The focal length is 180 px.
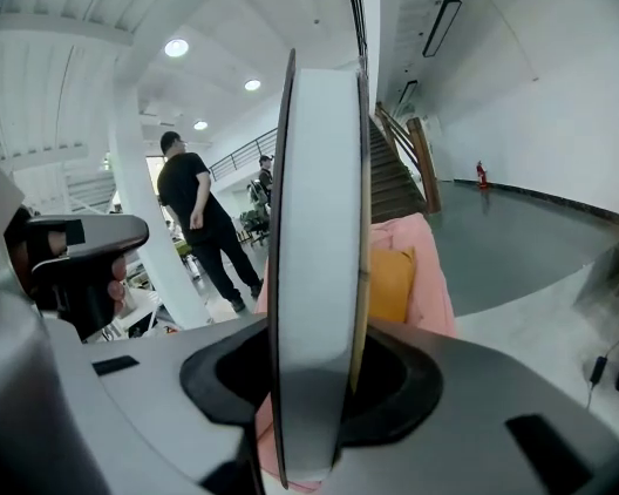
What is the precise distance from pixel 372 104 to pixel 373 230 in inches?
190.88

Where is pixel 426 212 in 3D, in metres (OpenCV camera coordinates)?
(1.627, -0.450, 2.161)

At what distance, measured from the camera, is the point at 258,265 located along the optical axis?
273.4 cm

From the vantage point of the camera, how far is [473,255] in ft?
3.64

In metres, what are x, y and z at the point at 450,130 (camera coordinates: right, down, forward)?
(2.982, -2.359, 2.607)

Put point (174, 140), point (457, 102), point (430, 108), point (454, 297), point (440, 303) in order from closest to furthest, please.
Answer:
point (440, 303) → point (454, 297) → point (174, 140) → point (457, 102) → point (430, 108)

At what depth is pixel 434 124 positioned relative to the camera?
313.4 cm

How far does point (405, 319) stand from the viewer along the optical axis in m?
0.45

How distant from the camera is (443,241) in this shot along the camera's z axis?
1452mm

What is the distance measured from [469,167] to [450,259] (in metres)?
2.89

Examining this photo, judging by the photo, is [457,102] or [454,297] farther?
[457,102]

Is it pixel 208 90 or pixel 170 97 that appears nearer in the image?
pixel 170 97

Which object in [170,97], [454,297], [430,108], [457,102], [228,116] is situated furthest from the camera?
[228,116]

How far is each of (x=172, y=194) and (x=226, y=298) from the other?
0.97m

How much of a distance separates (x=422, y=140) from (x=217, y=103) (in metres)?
6.88

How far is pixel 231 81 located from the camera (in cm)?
401.6

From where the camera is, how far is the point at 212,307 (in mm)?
1718

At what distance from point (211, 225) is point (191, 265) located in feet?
8.73

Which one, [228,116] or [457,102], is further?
[228,116]

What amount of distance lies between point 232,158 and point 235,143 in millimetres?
652

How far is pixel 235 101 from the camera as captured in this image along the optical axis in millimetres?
5049

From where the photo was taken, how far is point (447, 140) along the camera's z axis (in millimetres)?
2911

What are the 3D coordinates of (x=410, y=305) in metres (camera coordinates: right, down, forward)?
(0.279, 0.166, 0.446)
